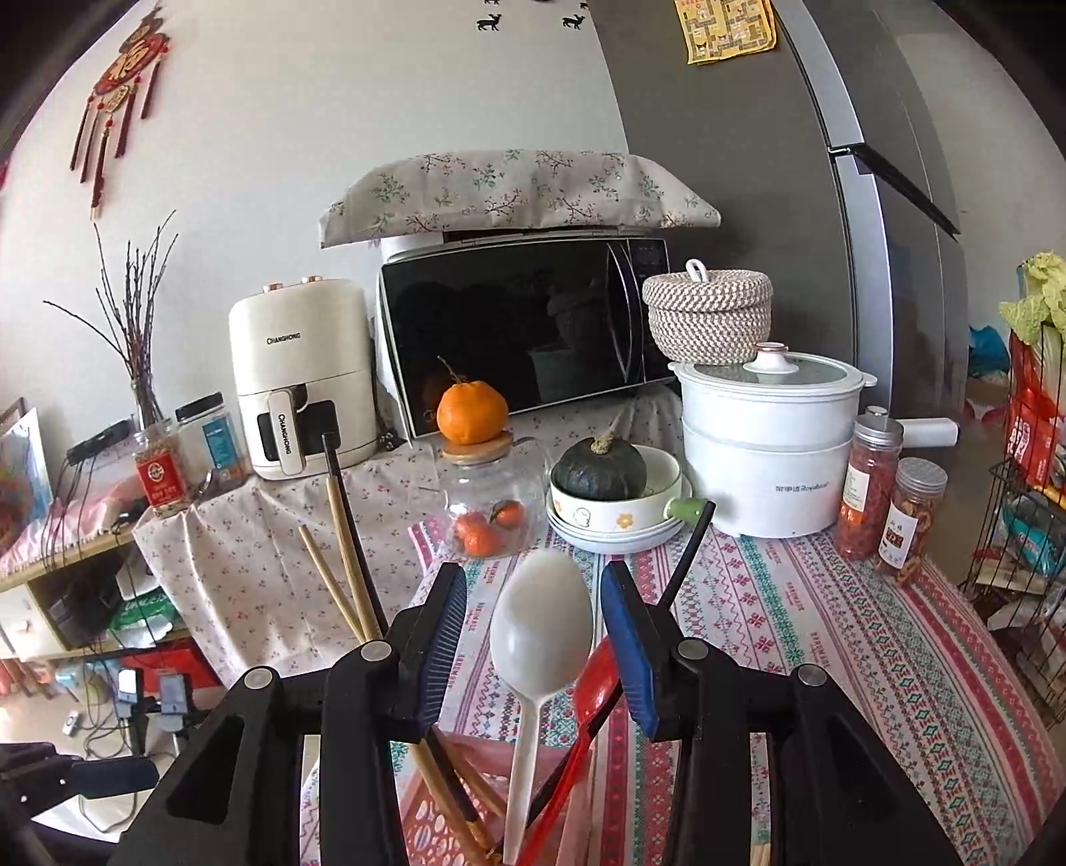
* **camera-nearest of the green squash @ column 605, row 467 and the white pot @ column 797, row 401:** the white pot
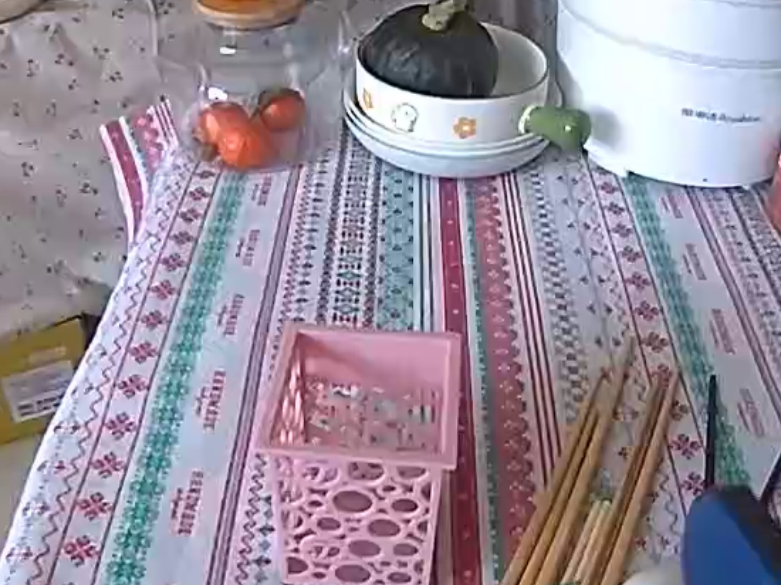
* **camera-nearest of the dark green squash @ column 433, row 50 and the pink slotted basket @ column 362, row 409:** the pink slotted basket
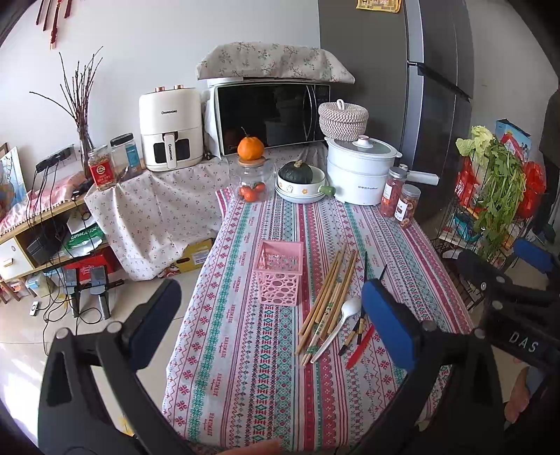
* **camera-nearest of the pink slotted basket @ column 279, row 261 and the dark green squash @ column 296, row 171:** the pink slotted basket
